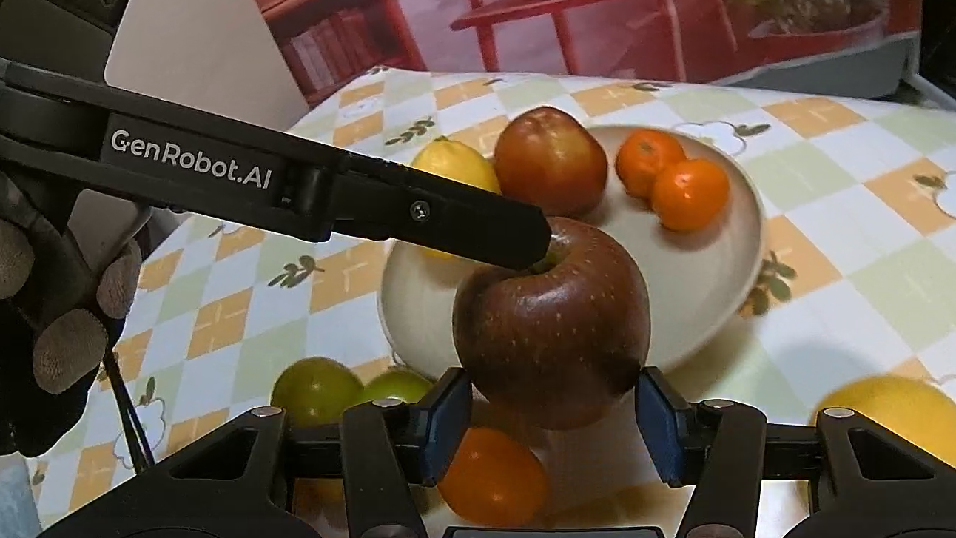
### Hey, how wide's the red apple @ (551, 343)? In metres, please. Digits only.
0.052

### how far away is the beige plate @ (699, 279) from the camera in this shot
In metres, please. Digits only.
0.260

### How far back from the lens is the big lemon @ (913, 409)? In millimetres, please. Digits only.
131

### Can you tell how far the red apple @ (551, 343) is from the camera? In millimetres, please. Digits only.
130

